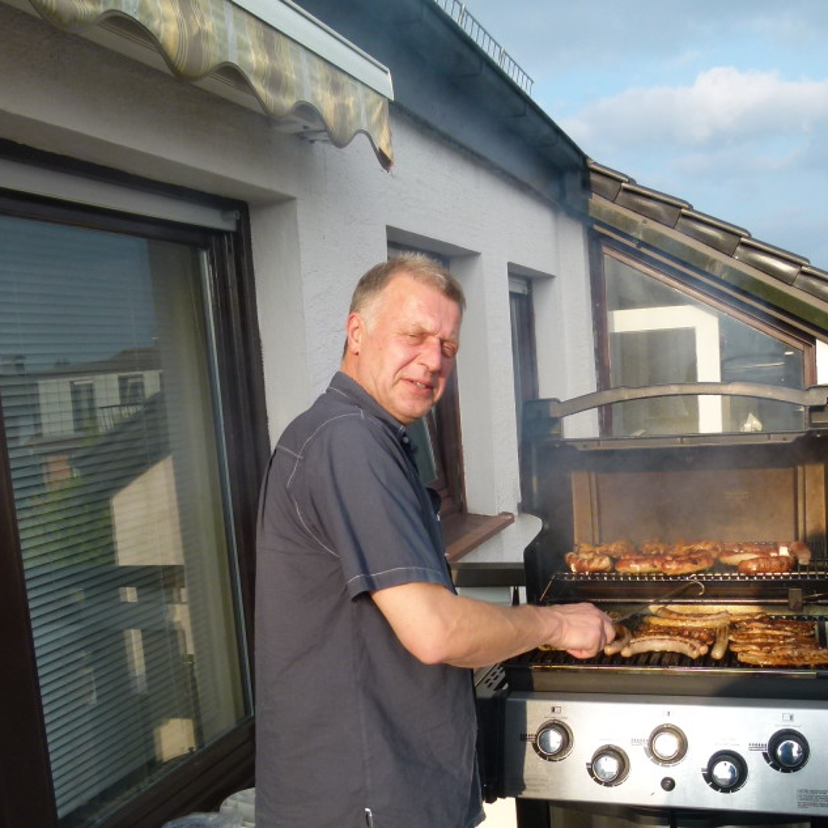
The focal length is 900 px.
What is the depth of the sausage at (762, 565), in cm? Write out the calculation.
Opposite edges: (736, 567), (795, 562)
True span ≈ 18.2 cm
Span in the image = √((795 - 736)² + (567 - 562)²) = 59 px
Depth = focal length · true span / span in the image = 900 · 18.2 / 59 = 277.6 cm
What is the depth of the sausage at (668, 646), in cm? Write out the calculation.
Opposite edges: (621, 648), (708, 650)
True span ≈ 23.7 cm
Span in the image = √((708 - 621)² + (650 - 648)²) = 87 px
Depth = focal length · true span / span in the image = 900 · 23.7 / 87 = 245.2 cm
